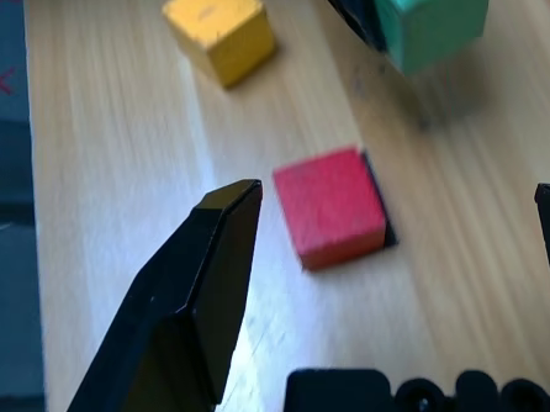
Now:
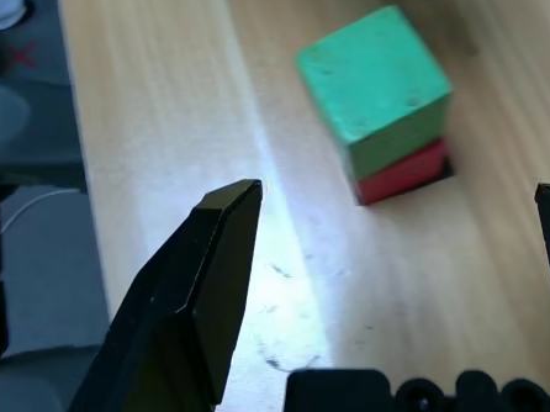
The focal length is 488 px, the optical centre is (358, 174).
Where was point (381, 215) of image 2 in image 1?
[325, 281]
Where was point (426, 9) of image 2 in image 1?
[381, 81]
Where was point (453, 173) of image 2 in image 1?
[396, 242]
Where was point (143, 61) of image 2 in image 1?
[104, 116]
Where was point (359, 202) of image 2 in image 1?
[304, 269]
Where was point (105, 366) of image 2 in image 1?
on the gripper
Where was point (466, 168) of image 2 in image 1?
[409, 239]
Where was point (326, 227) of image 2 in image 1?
[270, 292]
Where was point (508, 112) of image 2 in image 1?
[453, 185]
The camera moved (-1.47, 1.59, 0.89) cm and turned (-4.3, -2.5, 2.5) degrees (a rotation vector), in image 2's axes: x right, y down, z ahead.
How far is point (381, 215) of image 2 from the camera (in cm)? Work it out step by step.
Same point in image 1: (325, 281)
Lens distortion: small
Without the rotation = (325, 281) rotated by (4.3, 2.5, -2.5) degrees = (350, 244)
Disparity in x = 350 - 381 = -31 px
Pixels from centre = 350 - 358 = -8 px
Depth = (focal length * move right - pixels from centre * move ahead) / disparity = (488 * (-1.47) - (-8) * 0.89) / (-31) = (-717.36 - (-7.12)) / (-31) = -710.24 / (-31) = 22.9 cm
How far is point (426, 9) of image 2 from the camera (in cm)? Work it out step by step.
Same point in image 1: (381, 81)
Lens distortion: small
Without the rotation = (381, 81) rotated by (4.3, 2.5, -2.5) degrees = (398, 41)
Disparity in y = 41 - 9 = 32 px
Pixels from centre = 41 - 174 = -133 px
Depth = (focal length * move down - pixels from centre * move ahead) / disparity = (488 * 1.59 - (-133) * 0.89) / 32 = (775.92 - (-118.37)) / 32 = 894.29 / 32 = 27.9 cm
